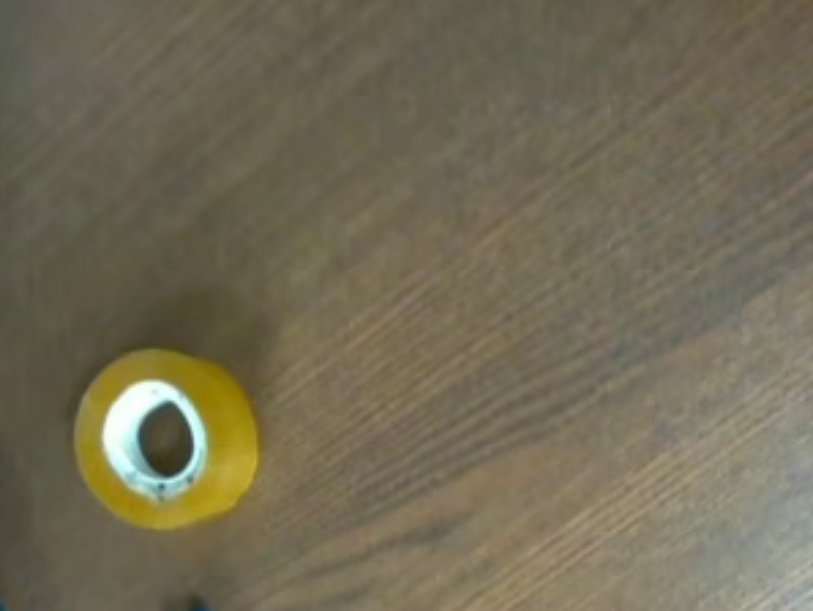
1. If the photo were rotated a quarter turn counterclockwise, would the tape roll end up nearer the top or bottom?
bottom
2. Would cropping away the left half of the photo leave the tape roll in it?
no
